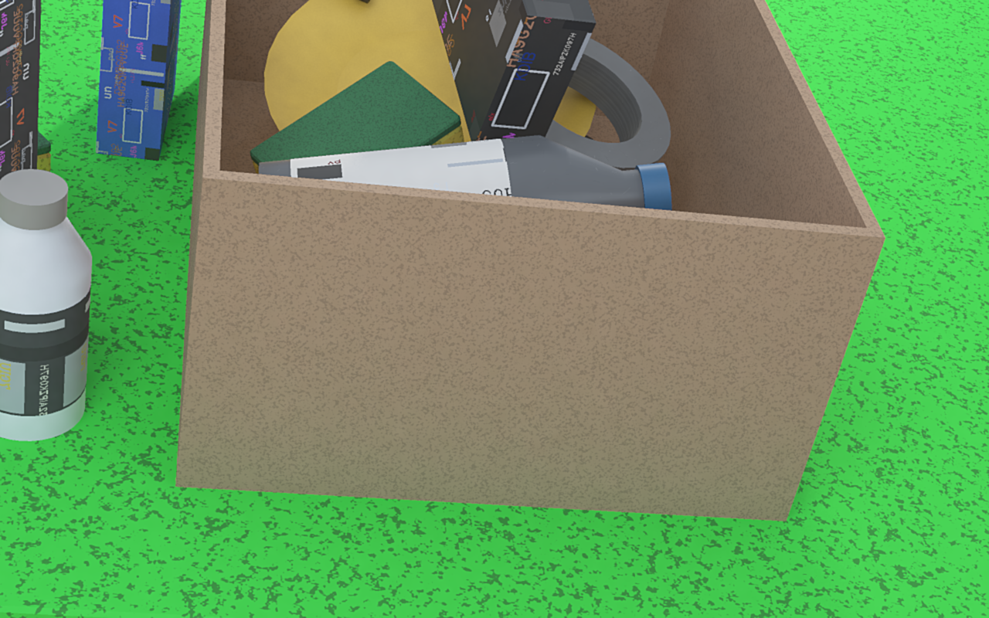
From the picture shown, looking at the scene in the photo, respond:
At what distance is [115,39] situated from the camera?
1.015 metres

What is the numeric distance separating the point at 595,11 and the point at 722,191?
200mm

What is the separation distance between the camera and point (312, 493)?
84.6cm

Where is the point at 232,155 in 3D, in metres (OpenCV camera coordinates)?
(-0.158, -0.092, 1.077)

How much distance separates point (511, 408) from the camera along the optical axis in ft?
2.716

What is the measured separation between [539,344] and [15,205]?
239 mm

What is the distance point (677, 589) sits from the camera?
2.741 feet

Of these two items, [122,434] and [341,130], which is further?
[341,130]

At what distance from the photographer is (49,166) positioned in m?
1.001

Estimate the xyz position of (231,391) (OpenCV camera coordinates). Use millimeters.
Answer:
(-119, 37, 805)

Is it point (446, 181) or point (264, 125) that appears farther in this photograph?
point (264, 125)

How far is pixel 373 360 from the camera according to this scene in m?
0.803

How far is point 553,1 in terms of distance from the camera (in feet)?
2.816

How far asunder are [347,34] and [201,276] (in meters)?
0.332

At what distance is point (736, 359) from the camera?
2.706 ft

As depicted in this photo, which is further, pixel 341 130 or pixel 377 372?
pixel 341 130

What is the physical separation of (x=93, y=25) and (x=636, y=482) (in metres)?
0.540
